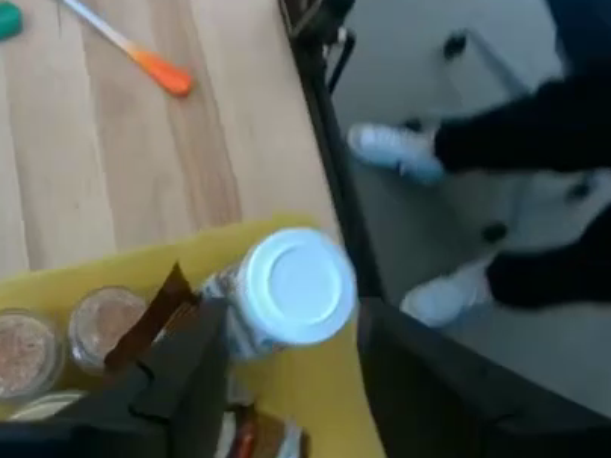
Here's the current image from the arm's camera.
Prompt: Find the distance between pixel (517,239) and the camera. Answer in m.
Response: 1.493 m

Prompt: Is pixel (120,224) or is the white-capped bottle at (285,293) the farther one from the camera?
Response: pixel (120,224)

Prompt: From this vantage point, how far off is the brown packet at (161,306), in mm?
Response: 212 mm

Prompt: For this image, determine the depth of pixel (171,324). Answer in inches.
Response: 8.4 in

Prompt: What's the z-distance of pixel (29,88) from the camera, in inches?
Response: 10.5 in

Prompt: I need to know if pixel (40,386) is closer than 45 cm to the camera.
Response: yes

